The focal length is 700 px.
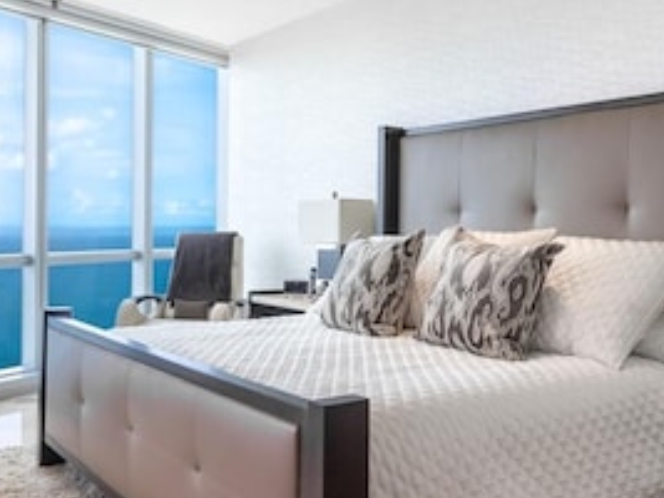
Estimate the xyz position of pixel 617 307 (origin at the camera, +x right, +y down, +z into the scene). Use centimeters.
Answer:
(98, 20, 251)

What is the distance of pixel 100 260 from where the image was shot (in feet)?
16.7

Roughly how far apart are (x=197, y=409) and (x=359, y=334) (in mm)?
1125

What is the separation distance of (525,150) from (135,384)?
217 centimetres

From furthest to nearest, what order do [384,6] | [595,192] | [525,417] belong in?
[384,6], [595,192], [525,417]

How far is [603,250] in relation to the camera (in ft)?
8.92

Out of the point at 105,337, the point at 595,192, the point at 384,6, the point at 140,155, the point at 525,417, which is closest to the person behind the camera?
the point at 525,417

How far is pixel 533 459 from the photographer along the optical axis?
1953 mm

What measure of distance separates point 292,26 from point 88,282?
2620 mm

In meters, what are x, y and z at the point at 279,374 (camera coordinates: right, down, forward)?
(-0.16, 0.37, 2.07)

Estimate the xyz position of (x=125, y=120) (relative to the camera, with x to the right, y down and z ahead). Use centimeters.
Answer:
(-165, -101, 542)

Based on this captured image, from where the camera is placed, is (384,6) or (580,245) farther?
(384,6)

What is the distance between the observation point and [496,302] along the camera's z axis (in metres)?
2.51

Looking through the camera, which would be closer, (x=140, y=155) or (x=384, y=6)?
(x=384, y=6)

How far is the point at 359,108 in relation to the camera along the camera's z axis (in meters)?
4.54

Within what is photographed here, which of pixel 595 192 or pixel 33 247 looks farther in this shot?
pixel 33 247

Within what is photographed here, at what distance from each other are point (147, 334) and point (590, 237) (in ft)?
6.26

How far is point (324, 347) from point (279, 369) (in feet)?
1.49

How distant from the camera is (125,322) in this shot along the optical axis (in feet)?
13.2

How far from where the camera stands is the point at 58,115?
15.5 feet

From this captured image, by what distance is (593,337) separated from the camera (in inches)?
97.1

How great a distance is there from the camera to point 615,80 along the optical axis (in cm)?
327

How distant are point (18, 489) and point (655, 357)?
99.3 inches
